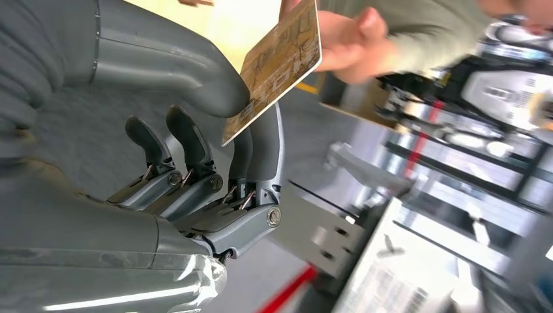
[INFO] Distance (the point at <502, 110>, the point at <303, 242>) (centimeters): 195
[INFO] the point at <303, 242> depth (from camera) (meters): 1.15
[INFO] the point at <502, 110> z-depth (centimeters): 207
